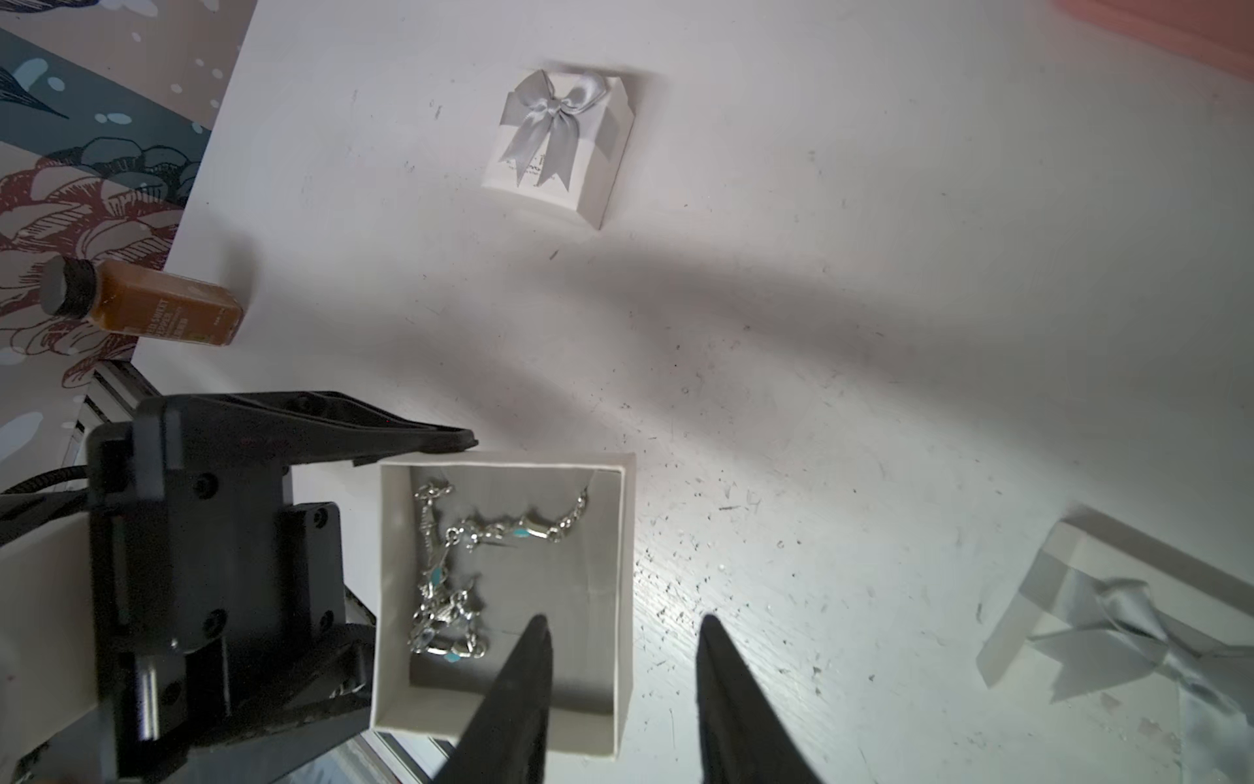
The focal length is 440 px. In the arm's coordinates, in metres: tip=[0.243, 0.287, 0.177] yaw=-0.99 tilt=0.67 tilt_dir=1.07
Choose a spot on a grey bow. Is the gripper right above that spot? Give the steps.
Grey bow: at (1118, 632)
Where the gripper would land: (725, 517)
Error right in the picture ≈ 0.154 m
Error up in the picture ≈ -0.028 m
Picture right, in the arm's axes = (cos(yaw), sin(yaw)) = (cos(-0.99), sin(-0.99)) = (0.549, -0.836)
Picture up, in the arm's axes = (-sin(yaw), cos(yaw)) = (0.836, 0.549)
Move = error right × picture right + error up × picture up = 0.154 × (0.549, -0.836) + (-0.028) × (0.836, 0.549) = (0.061, -0.144) m
New position = tip + move = (0.243, 0.287) + (0.061, -0.144) = (0.304, 0.143) m
Length of the move = √(0.061² + (-0.144)²) = 0.156 m
Lined up (within 0.02 m)? 0.156 ≥ 0.02, so no
